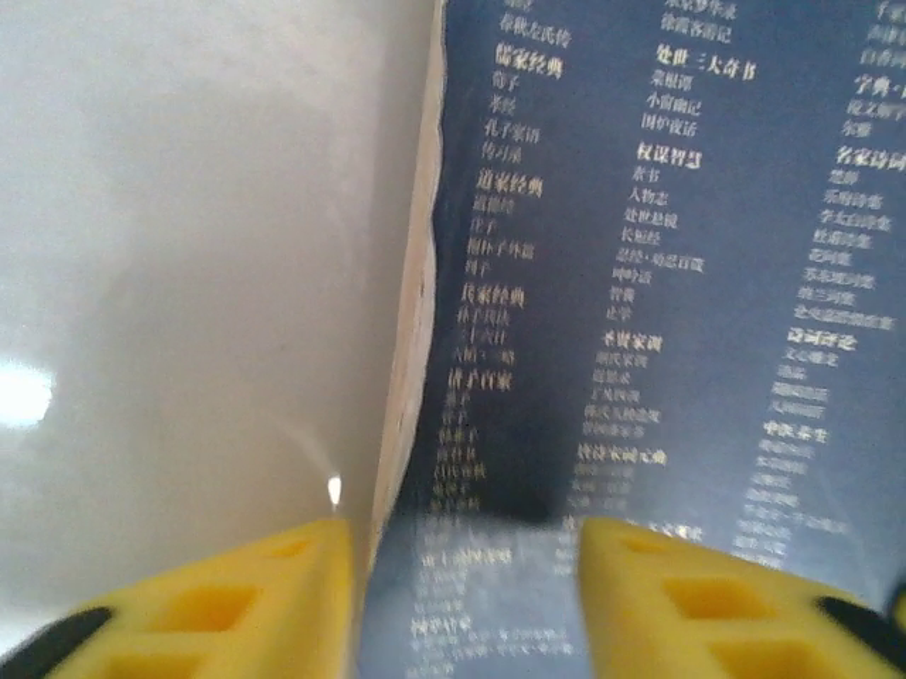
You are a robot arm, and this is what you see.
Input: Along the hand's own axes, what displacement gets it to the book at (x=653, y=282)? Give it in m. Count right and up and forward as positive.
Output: 0.031, 0.041, 0.017
